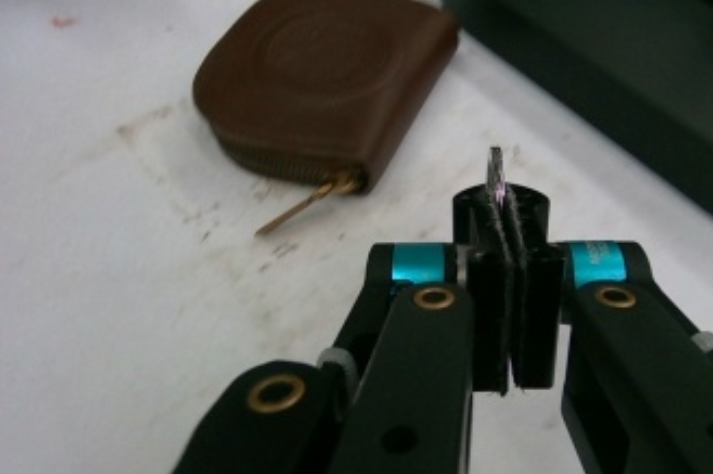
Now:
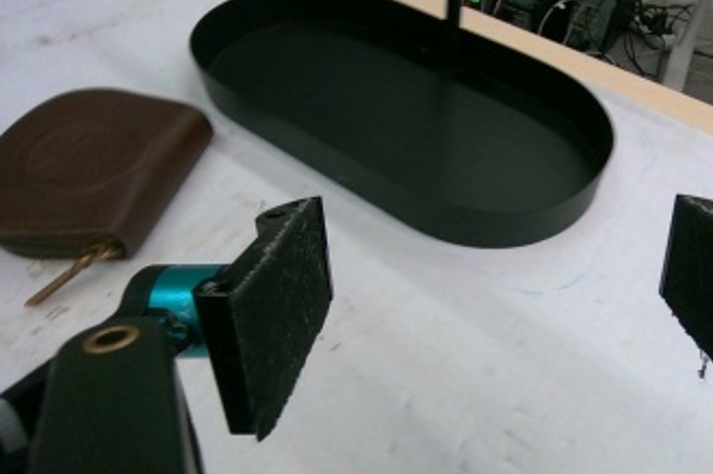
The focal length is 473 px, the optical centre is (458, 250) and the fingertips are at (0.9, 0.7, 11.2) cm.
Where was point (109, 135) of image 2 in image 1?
[354, 34]
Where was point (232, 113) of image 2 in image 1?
[473, 27]
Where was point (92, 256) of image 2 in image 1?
[331, 187]
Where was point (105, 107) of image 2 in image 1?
out of view
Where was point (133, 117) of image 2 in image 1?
[379, 16]
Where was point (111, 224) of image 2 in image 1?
[360, 149]
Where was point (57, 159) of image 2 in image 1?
[299, 56]
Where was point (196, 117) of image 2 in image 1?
[446, 26]
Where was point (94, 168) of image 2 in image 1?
[339, 74]
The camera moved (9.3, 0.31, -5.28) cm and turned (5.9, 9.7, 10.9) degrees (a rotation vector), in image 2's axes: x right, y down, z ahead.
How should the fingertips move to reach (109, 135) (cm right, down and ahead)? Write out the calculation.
In image 1: (354, 34)
Lens distortion: small
With the camera's turn undone = (354, 34) rotated by (-5.9, -9.7, -10.9) degrees = (236, 111)
Shift in x = 236 - 109 = 127 px
Pixels from centre = 236 - 458 = -222 px
Depth = (focal length * move right - pixels from centre * move ahead) / shift = (473 * 9.3 - (-222) * (-5.28)) / 127 = (4398.9 - 1172.16) / 127 = 3226.74 / 127 = 25.4 cm
Right of the camera: about -19.0 cm
Down from the camera: about -6.3 cm
Offset = (right, down, depth) - fingertips = (-19.0, -6.3, 25.4) - (0.9, 0.7, 11.2) = (-19.9, -7.0, 14.2) cm
Between the fingers? no
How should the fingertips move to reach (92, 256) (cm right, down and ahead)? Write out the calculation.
In image 1: (331, 187)
Lens distortion: small
With the camera's turn undone = (331, 187) rotated by (-5.9, -9.7, -10.9) degrees = (236, 268)
Shift in x = 236 - 92 = 144 px
Pixels from centre = 236 - 458 = -222 px
Depth = (focal length * move right - pixels from centre * move ahead) / shift = (473 * 9.3 - (-222) * (-5.28)) / 144 = (4398.9 - 1172.16) / 144 = 3226.74 / 144 = 22.4 cm
Right of the camera: about -17.6 cm
Down from the camera: about 0.3 cm
Offset = (right, down, depth) - fingertips = (-17.6, 0.3, 22.4) - (0.9, 0.7, 11.2) = (-18.5, -0.4, 11.2) cm
Between the fingers? no
